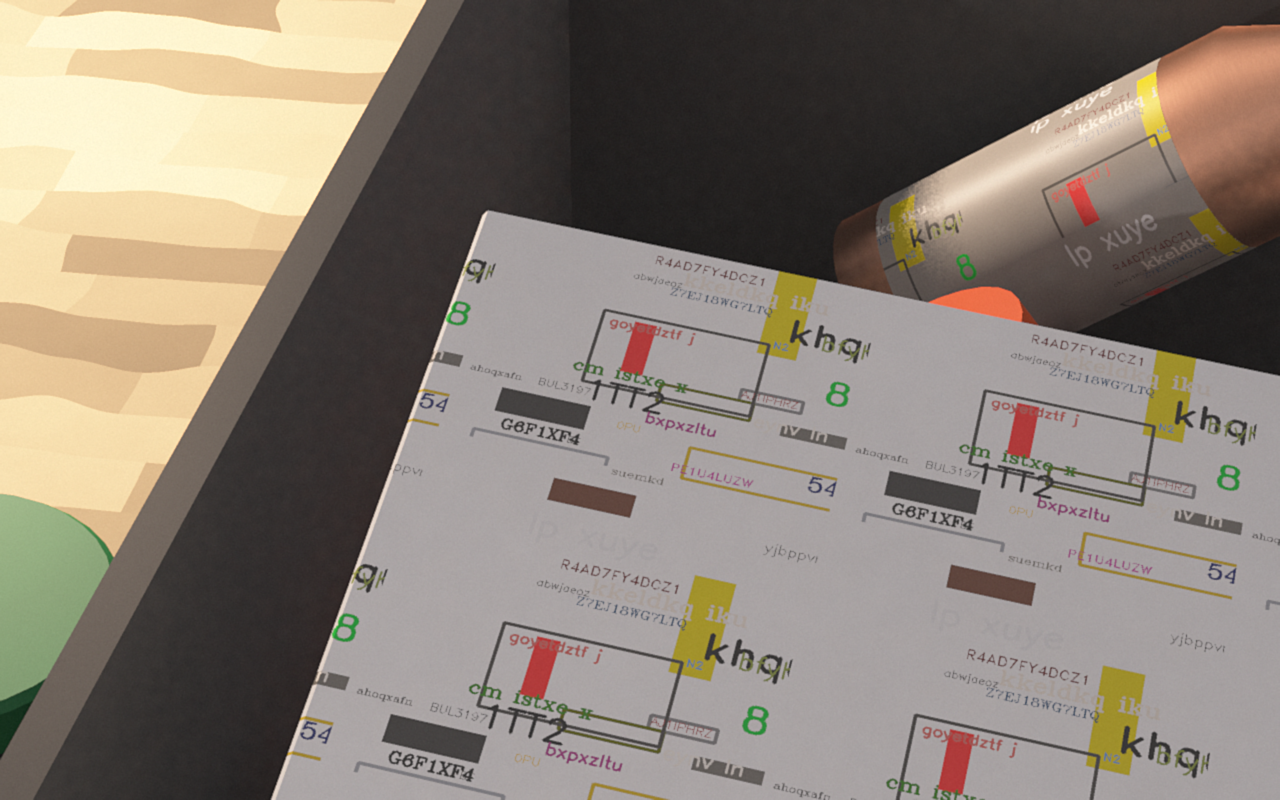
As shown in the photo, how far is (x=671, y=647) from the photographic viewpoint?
507mm

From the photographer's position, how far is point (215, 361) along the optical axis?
946 millimetres

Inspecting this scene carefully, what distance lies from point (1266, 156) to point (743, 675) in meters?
0.356

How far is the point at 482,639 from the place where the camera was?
0.507 meters

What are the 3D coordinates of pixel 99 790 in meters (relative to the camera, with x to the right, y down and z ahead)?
(-0.104, 0.075, 0.582)

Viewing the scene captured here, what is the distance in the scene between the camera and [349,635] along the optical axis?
506mm

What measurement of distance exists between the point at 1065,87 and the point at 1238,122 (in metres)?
0.094

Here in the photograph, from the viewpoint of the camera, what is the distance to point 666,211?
0.949m

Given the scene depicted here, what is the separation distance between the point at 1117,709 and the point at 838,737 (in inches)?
1.87

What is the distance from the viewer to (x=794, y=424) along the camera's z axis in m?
0.537

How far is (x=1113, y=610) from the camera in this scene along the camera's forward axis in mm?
516

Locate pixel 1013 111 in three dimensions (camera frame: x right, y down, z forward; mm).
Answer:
(112, -86, 901)

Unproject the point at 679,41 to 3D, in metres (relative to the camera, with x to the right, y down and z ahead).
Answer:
(0.012, -0.108, 0.912)

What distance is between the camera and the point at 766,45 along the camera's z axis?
0.906 metres

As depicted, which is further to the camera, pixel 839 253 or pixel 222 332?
pixel 222 332

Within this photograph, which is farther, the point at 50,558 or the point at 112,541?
the point at 112,541

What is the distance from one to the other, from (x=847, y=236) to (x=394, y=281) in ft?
0.569

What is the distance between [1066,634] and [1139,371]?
6.0cm

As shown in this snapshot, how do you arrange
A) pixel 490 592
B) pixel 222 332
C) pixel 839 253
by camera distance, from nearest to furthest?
pixel 490 592 < pixel 839 253 < pixel 222 332

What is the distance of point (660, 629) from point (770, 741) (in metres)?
0.028

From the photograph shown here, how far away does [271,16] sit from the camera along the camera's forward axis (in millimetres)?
1122

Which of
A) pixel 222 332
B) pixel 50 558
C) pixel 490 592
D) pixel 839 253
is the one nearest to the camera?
pixel 490 592

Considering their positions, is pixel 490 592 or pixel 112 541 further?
pixel 112 541
